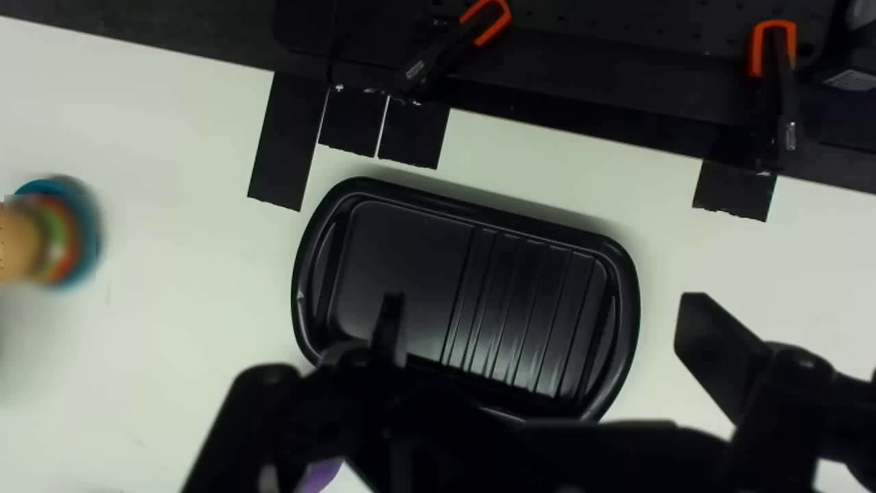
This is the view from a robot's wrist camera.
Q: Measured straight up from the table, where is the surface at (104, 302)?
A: about 0.000 m
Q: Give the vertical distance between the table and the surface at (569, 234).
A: about 0.019 m
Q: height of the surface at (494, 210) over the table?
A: about 0.015 m
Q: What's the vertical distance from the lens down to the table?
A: about 0.392 m
